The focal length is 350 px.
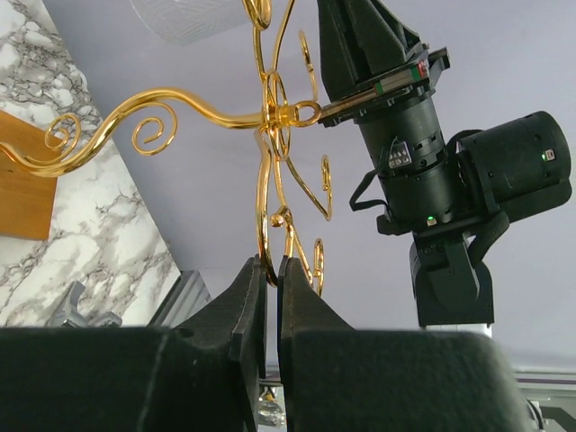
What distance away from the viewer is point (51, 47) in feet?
1.426

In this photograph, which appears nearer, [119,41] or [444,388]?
[444,388]

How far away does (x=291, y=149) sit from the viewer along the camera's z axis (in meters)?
0.517

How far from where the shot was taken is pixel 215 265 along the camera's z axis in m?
0.683

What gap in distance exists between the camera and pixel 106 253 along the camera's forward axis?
494 mm

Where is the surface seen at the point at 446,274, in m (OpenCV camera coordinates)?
(0.120, 0.041, 0.271)

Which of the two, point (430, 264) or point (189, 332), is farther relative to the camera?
point (430, 264)

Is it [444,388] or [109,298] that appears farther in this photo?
[109,298]

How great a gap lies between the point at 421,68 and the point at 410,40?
6.6 cm

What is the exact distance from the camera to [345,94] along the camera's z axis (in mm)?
235

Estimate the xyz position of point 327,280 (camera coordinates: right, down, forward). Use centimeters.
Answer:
(6.6, 10.9, 64.5)

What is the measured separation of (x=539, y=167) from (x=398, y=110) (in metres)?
0.111

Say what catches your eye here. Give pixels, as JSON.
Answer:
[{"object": "rack", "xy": [263, 189]}]

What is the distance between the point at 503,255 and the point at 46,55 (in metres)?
0.681

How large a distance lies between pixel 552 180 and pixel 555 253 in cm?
33.2

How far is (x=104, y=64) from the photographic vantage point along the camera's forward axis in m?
0.481

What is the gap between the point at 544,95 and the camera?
1.320ft

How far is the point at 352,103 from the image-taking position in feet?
0.777
